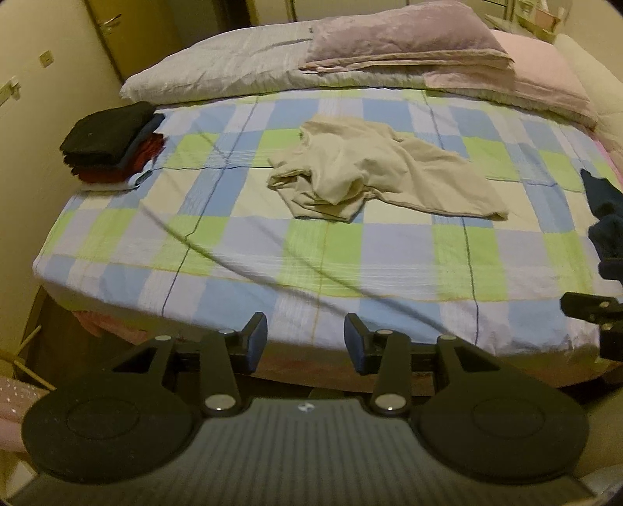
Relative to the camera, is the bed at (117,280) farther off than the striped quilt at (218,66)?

No.

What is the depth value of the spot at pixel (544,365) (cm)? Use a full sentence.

The camera is separated from the spot at pixel (544,365) by 40.9 cm.

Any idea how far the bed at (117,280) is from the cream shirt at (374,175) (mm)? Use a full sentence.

The actual distance between the bed at (117,280) and the cream shirt at (374,175) is close to 625 mm.

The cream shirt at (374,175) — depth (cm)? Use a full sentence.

The cream shirt at (374,175) lies at roughly 60.3 cm from the camera.

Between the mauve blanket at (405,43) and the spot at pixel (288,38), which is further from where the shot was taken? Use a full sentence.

When the spot at pixel (288,38) and the mauve blanket at (405,43) are compared by camera distance, the farther is the spot at pixel (288,38).

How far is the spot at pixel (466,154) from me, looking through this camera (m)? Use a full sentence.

In camera coordinates, the spot at pixel (466,154) has a depth of 0.680 m.

